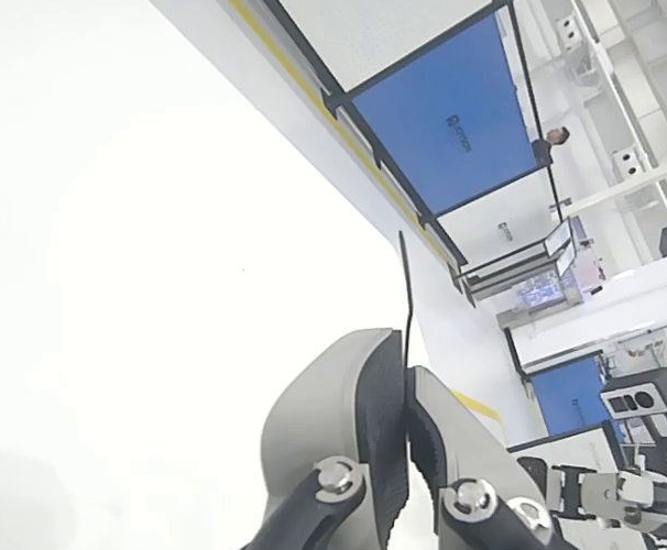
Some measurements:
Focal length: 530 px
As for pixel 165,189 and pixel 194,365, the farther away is pixel 165,189.
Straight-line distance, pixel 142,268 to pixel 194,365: 7 cm.
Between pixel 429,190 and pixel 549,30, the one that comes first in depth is pixel 429,190.
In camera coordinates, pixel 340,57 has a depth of 258 cm.
